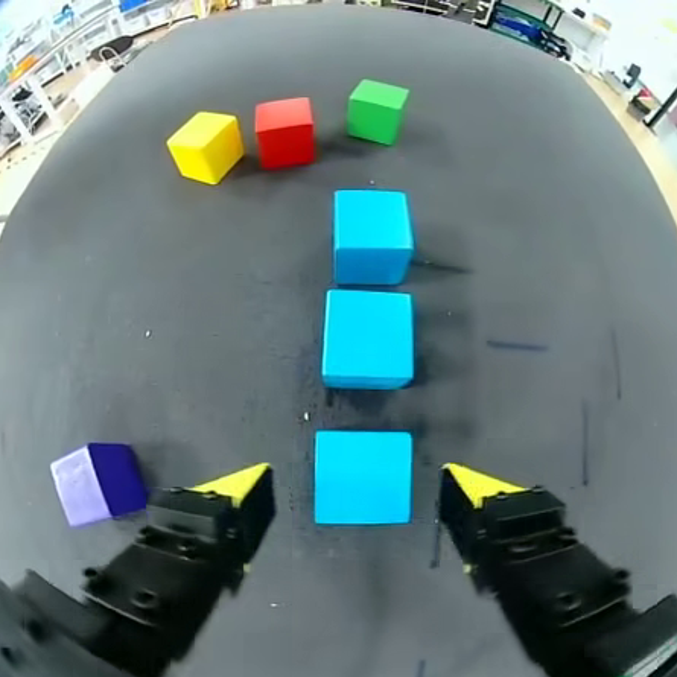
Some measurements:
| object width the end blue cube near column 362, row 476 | 30 mm |
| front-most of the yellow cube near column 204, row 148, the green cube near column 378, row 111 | the yellow cube |
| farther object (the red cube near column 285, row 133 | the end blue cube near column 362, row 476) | the red cube |
